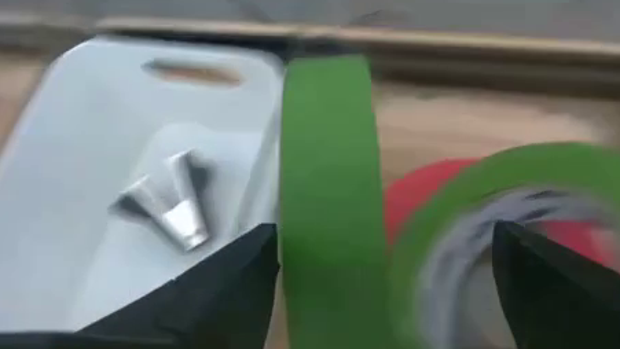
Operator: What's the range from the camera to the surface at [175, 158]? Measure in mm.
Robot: 272 mm
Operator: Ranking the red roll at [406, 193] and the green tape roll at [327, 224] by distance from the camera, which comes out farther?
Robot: the red roll
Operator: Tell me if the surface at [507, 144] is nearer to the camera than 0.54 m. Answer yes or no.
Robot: yes
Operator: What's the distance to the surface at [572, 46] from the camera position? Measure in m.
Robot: 0.233 m
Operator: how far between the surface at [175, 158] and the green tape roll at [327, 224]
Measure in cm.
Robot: 19.4 cm
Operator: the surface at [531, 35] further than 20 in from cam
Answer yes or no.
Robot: no
